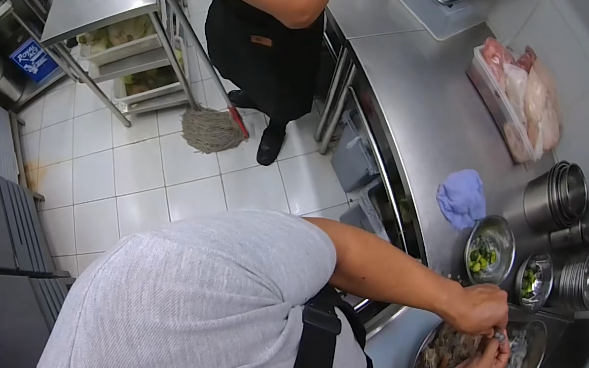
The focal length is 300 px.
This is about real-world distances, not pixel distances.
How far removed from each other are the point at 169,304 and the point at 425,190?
0.683 m

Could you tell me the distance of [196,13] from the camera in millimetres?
1891

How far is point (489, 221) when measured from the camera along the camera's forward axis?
0.654m

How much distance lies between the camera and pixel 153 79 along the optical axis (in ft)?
4.456

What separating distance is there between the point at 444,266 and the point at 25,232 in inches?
66.55

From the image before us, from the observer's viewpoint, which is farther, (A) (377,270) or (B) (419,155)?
(B) (419,155)

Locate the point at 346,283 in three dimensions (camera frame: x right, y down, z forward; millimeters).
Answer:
(70, 124, 364)

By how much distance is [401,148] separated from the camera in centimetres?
72.2

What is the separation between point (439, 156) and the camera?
724 mm

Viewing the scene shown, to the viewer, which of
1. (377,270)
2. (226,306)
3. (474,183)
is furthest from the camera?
(474,183)

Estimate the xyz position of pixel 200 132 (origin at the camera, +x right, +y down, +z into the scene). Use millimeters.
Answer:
(-505, -277, 1560)

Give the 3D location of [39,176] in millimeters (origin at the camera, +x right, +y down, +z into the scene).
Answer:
(-1624, -3, 1449)

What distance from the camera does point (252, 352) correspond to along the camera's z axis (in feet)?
0.483

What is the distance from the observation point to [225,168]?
1.554 metres

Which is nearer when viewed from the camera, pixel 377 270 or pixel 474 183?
pixel 377 270

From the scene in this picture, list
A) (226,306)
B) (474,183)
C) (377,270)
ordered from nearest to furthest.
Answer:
(226,306) → (377,270) → (474,183)

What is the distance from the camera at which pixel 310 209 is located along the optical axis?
152.8 cm

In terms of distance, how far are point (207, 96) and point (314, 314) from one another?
167.6 cm

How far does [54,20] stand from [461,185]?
58.14 inches

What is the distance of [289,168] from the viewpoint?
161.3cm

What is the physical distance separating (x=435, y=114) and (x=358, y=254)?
0.569 meters

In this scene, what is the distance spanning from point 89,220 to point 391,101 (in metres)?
1.641

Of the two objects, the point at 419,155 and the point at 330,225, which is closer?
the point at 330,225
